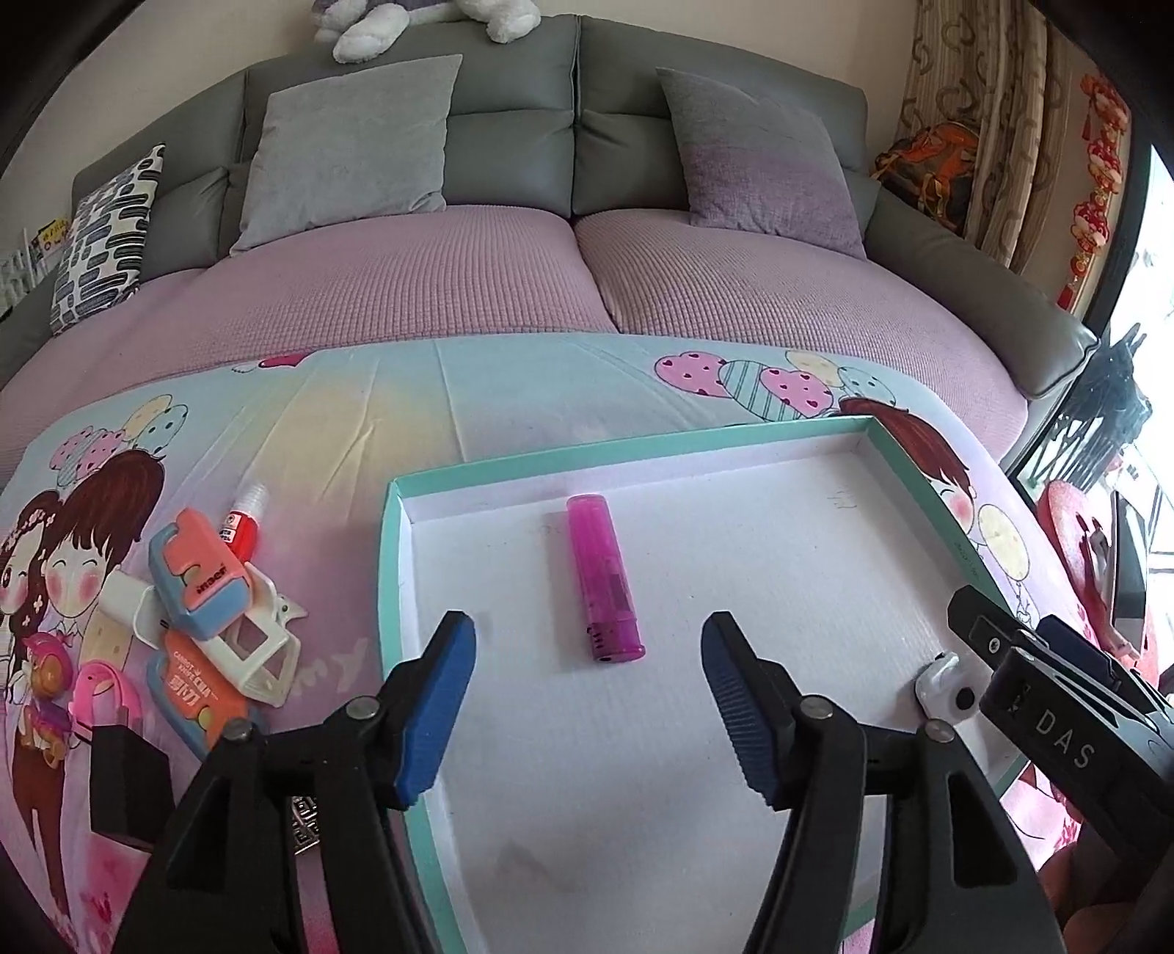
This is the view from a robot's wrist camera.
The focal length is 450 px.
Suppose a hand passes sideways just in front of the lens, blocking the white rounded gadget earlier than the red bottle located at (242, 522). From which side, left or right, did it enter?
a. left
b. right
b.
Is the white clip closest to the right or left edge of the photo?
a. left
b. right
a.
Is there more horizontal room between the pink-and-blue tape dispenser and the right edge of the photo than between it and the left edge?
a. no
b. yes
b.
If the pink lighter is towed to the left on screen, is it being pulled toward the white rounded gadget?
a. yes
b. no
b.
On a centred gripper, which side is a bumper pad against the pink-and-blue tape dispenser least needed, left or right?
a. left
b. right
b.
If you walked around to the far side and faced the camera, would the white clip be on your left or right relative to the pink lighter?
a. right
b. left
a.
